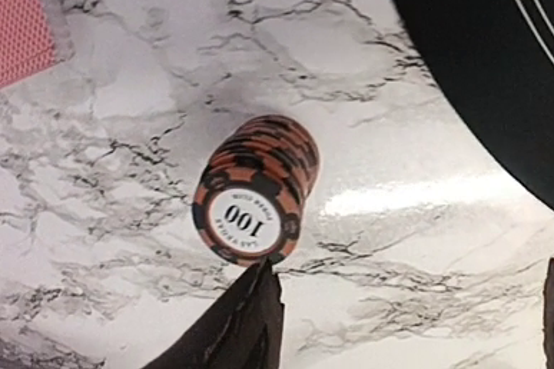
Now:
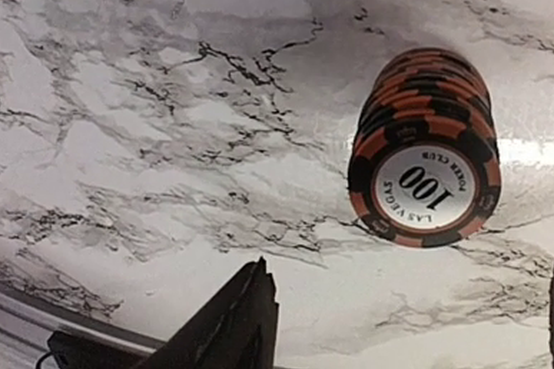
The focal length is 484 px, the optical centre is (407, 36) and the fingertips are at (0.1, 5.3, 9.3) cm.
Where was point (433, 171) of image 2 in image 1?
[244, 207]
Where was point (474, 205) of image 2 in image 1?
[282, 230]
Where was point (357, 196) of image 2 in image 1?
[202, 232]
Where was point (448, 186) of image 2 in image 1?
[259, 217]
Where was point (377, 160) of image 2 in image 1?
[205, 204]
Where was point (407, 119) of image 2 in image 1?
[216, 172]
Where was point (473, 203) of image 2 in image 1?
[281, 229]
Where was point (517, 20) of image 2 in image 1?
[324, 81]
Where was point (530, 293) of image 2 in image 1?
[419, 307]
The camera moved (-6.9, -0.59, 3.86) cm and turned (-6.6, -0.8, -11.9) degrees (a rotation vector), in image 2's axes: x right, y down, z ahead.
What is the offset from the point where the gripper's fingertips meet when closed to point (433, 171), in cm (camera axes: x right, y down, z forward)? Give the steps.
Match in image 1: (244, 207)
Lens distortion: too large to triangulate
Estimated depth: about 11.9 cm
Right of the camera = (x - centre x) * depth / focal length = (433 - 407) * 11.9 / 484 = 0.6 cm
Down from the camera = (y - centre y) * depth / focal length = (171 - 36) * 11.9 / 484 = 3.3 cm
From the fingertips = (right, down, depth) - fingertips = (0.6, 3.3, 11.9) - (0.1, 5.3, 9.3) = (0.5, -2.0, 2.6) cm
Would closing now pinch that exact spot? no
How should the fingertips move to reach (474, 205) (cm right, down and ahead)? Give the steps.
Match in image 1: (282, 230)
Lens distortion: too large to triangulate
Estimated depth: about 12.1 cm
Right of the camera: about 1.8 cm
Down from the camera: about 4.4 cm
From the fingertips = (right, down, depth) - fingertips = (1.8, 4.4, 12.1) - (0.1, 5.3, 9.3) = (1.7, -0.9, 2.8) cm
Would closing now pinch that exact spot? no
